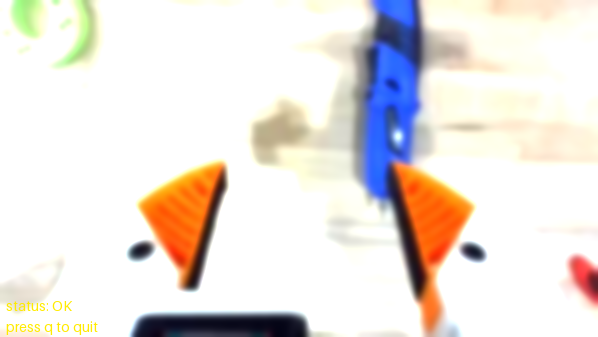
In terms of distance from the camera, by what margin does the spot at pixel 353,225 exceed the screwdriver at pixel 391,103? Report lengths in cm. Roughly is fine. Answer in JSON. {"value_cm": 7}
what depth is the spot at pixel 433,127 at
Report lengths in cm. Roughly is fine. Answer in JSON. {"value_cm": 38}
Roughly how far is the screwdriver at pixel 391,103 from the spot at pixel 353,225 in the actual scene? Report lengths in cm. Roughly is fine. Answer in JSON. {"value_cm": 15}
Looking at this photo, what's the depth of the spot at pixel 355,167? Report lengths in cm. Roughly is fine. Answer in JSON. {"value_cm": 39}
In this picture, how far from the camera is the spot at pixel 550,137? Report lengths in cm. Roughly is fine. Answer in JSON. {"value_cm": 39}
